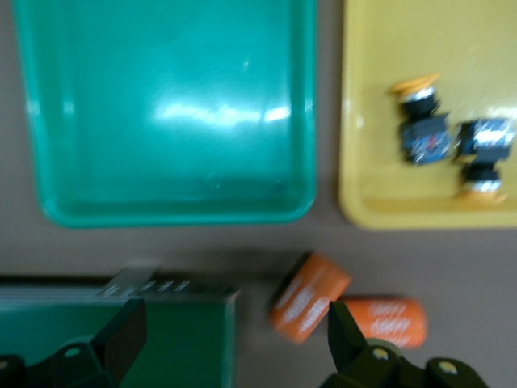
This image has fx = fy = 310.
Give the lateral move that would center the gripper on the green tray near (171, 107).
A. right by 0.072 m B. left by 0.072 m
B. left by 0.072 m
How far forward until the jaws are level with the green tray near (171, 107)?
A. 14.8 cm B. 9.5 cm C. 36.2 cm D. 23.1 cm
A. 14.8 cm
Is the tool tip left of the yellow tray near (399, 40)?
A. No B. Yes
B. Yes
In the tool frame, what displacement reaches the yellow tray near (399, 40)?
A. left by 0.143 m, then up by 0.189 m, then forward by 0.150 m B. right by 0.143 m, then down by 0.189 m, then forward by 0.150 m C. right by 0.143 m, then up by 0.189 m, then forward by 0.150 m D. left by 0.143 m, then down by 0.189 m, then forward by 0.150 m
C. right by 0.143 m, then up by 0.189 m, then forward by 0.150 m
